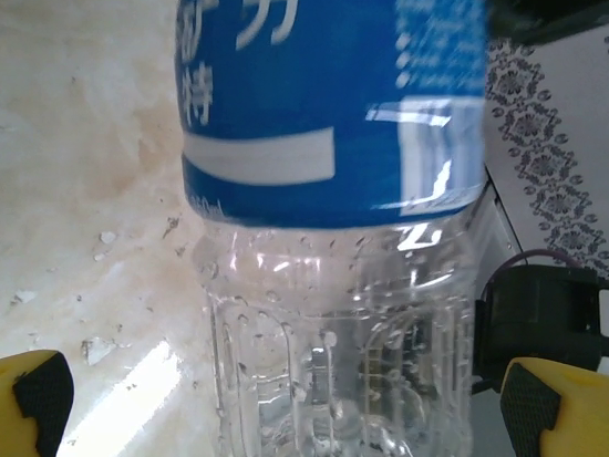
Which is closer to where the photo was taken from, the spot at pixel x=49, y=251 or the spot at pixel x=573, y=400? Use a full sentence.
Checking the spot at pixel x=49, y=251 against the spot at pixel x=573, y=400, the one with less depth is the spot at pixel x=573, y=400.

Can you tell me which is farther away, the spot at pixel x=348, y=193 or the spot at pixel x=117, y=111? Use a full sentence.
When the spot at pixel x=348, y=193 and the spot at pixel x=117, y=111 are compared by camera distance, the farther is the spot at pixel x=117, y=111.

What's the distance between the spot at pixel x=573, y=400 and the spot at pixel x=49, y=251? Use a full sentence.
Between the spot at pixel x=573, y=400 and the spot at pixel x=49, y=251, the distance is 8.3 inches.

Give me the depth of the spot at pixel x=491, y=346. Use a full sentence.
Relative to the camera, the spot at pixel x=491, y=346 sits at a depth of 12.8 inches.

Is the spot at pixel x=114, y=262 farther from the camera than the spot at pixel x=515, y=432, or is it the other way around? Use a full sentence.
For the spot at pixel x=114, y=262 versus the spot at pixel x=515, y=432, the deeper object is the spot at pixel x=114, y=262.

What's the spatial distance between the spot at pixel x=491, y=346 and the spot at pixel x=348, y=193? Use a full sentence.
Measured in 3D, the distance from the spot at pixel x=491, y=346 to the spot at pixel x=348, y=193 is 11.8 inches.

